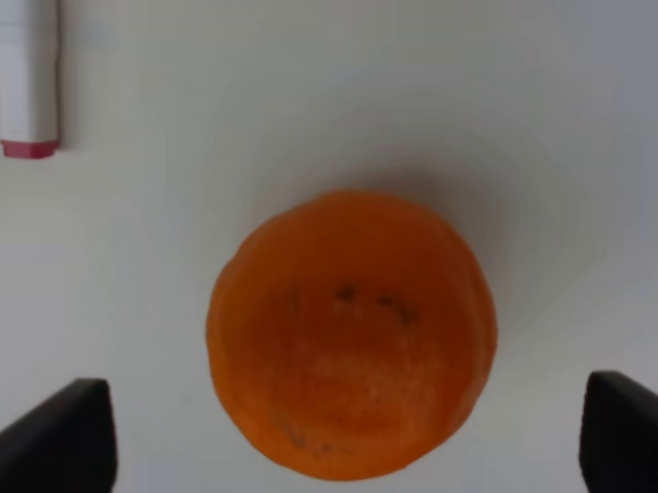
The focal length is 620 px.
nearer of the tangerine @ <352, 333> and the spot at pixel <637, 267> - the tangerine @ <352, 333>
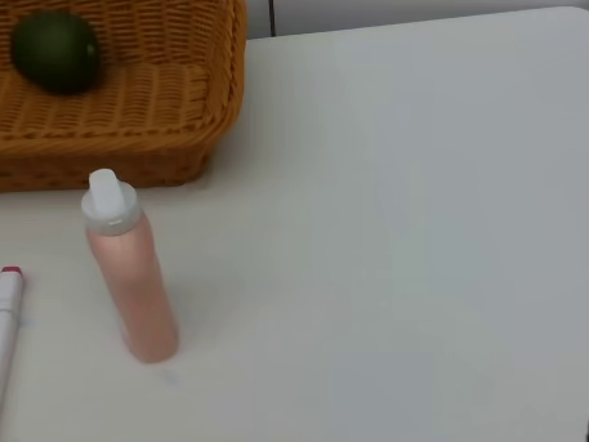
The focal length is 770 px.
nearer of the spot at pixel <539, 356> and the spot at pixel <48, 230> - the spot at pixel <539, 356>
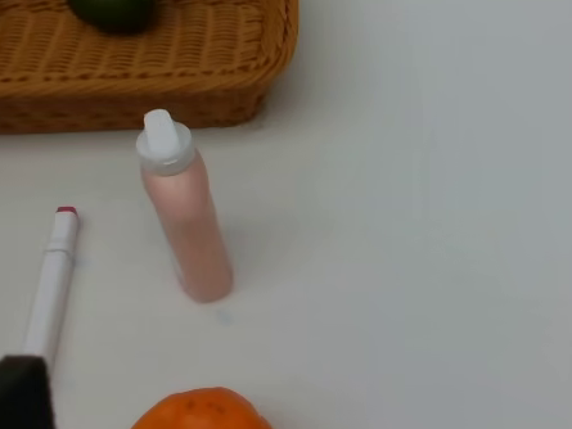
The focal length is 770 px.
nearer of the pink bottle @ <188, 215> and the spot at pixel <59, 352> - the pink bottle @ <188, 215>
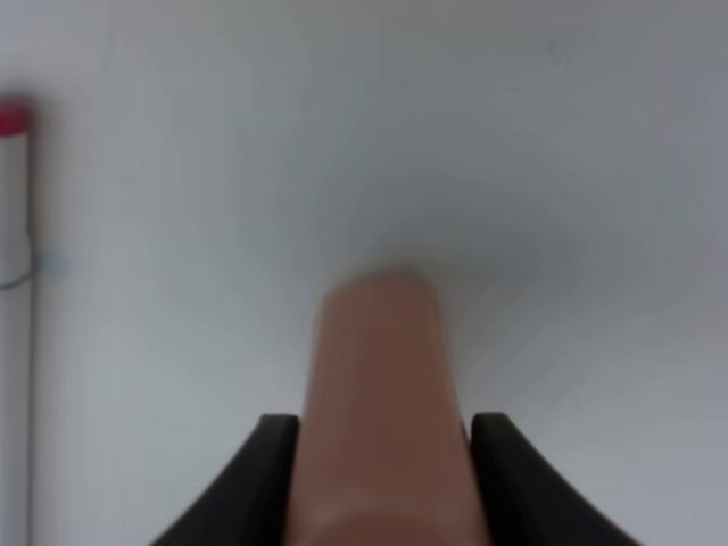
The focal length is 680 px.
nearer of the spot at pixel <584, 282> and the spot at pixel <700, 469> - the spot at pixel <700, 469>
